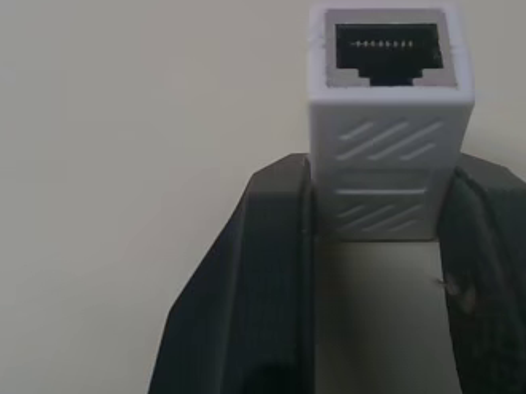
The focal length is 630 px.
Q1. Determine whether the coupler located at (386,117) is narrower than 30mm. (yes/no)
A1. yes

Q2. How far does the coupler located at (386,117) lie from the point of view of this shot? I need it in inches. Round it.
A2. Depth: 3in.

